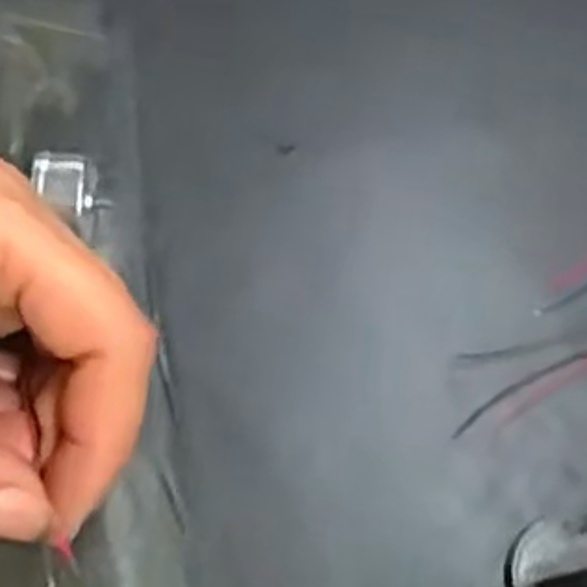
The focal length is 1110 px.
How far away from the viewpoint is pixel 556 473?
0.272 metres

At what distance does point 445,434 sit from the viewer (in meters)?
0.268

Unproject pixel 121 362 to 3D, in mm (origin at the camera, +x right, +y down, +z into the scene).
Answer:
(-33, 13, 216)

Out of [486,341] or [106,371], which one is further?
[486,341]

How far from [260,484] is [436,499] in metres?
0.042

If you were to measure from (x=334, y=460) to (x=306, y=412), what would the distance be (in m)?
0.013

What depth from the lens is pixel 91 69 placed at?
29.8 cm

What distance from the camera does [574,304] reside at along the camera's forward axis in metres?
0.285

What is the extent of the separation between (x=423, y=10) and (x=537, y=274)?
8.1 cm

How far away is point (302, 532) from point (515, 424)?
0.192ft

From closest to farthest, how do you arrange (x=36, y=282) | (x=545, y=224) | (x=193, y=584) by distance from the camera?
(x=36, y=282) → (x=193, y=584) → (x=545, y=224)

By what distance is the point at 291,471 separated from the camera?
0.862 feet

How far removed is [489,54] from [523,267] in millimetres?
62

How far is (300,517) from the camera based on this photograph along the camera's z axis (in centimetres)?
26.2

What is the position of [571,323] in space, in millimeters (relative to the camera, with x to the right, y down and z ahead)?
(70, 7, 284)

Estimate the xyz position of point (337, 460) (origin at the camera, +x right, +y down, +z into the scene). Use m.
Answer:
(0.010, 0.039, 0.263)

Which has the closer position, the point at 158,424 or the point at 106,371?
the point at 106,371

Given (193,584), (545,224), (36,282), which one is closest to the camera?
(36,282)

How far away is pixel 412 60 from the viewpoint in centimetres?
30.4

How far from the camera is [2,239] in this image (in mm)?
214

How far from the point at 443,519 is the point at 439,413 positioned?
25mm

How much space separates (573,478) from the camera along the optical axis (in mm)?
272
